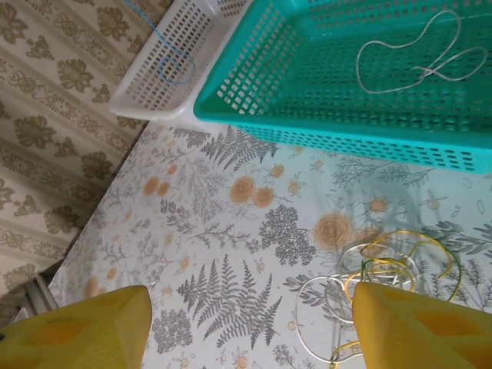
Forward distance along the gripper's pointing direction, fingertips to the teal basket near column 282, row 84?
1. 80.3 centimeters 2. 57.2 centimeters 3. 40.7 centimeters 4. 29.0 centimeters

3

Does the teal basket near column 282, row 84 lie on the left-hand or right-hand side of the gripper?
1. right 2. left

1

